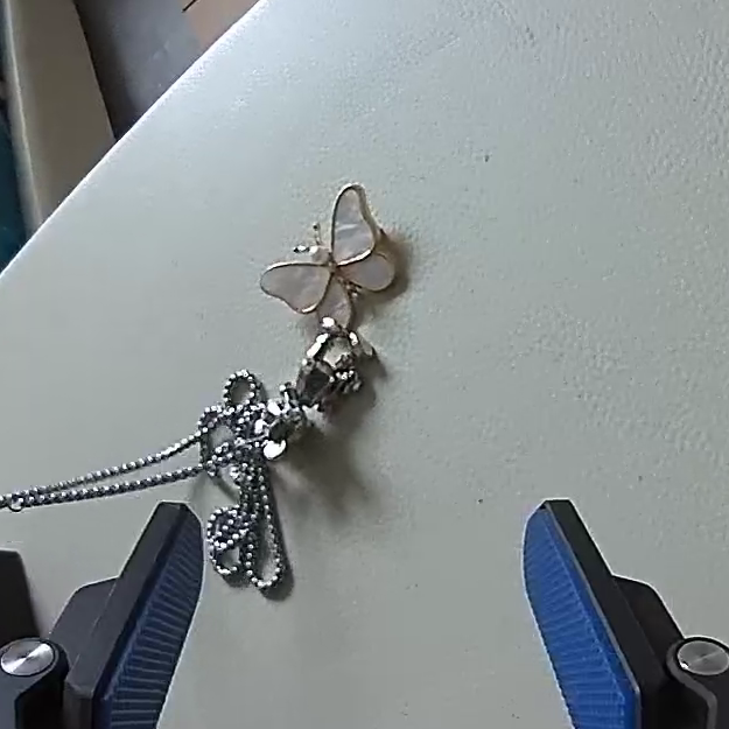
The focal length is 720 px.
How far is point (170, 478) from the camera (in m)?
0.221
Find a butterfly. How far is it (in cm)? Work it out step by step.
Pixel: (324, 278)
Edges: (297, 312), (378, 225)
Apparent size = sqrt((378 - 297)^2 + (312 - 225)^2) = 119 px
True size: about 3.4 cm
Distance from the camera = focal length * true size / apparent size = 720 * 3.4 / 119 = 20.6 cm
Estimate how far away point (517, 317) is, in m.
0.174
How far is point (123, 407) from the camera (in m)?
0.242
